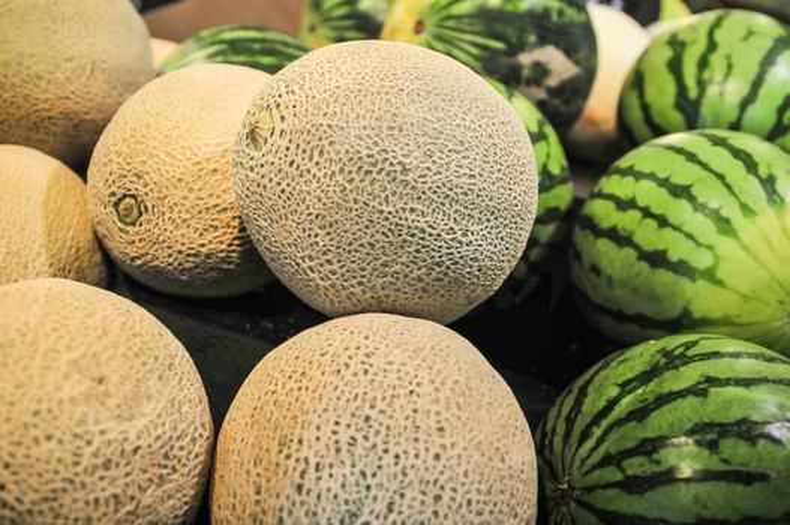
(1) I need the actual distance from pixel (513, 444) to the tan melon at pixel (387, 182), not the on-screen one. [metres] Roughly is fine. Answer in JSON.
Solution: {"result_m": 0.15}
(2) I need the actual distance from pixel (633, 174) to pixel (302, 128), not the on-screen one. [metres] Roughly is fine. Answer in JSON.
Solution: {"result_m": 0.25}
(3) So how far away from us is the tan melon at pixel (387, 182) in this picture (metres)? Roughly is fine. Answer in JSON.
Solution: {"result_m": 0.62}
(4) How far into the scene is pixel (513, 444), counting from the camera (metres)? Roughly is fine. Answer in JSON.
Solution: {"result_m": 0.59}
(5) How far does the camera sit from pixel (633, 174) (metres)? Roughly is fine. Answer in JSON.
Solution: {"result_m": 0.76}
